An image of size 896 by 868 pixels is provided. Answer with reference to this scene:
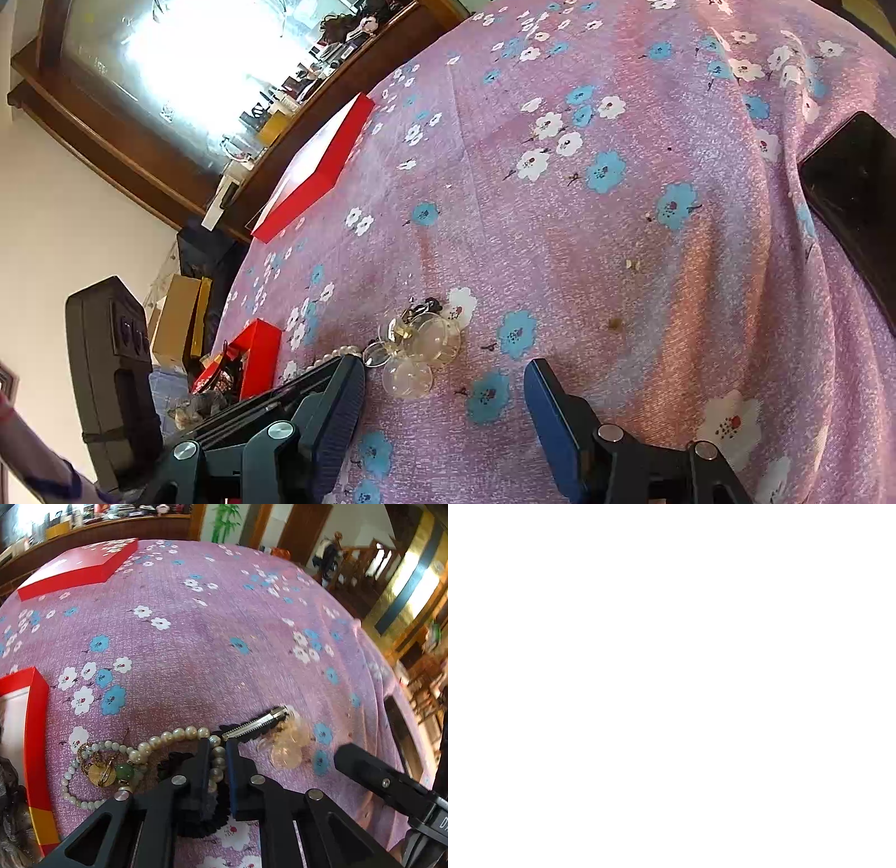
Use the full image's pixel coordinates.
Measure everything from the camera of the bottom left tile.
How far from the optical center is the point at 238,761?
0.303ft

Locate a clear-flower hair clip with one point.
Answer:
(277, 732)

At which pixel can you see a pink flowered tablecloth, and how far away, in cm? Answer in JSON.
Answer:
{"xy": [190, 638], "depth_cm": 18.9}

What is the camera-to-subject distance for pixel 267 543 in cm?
314.7

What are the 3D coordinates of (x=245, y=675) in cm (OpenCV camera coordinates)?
(2.0, -1.0, 17.6)

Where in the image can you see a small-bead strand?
(75,765)

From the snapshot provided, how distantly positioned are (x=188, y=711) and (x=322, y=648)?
0.211 meters

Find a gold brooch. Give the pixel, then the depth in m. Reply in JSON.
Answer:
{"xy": [105, 773], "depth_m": 0.096}

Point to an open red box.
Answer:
[36,735]

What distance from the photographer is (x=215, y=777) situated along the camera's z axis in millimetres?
107

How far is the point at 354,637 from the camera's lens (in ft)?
0.939

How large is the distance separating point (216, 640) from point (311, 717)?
126mm

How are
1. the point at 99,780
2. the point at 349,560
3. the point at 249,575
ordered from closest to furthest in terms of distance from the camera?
the point at 99,780
the point at 249,575
the point at 349,560

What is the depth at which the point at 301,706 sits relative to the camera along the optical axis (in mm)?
171

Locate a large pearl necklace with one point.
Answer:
(190,735)

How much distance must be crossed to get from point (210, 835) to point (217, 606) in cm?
25.1

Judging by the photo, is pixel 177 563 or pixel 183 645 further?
pixel 177 563

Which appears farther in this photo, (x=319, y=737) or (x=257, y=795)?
(x=319, y=737)

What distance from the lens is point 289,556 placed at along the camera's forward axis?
319.4 centimetres

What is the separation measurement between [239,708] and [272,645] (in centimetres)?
10.2

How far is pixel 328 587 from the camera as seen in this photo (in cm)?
222.5

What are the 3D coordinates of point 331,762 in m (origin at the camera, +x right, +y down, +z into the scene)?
(0.100, 0.069, 0.141)

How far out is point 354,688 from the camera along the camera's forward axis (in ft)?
0.692
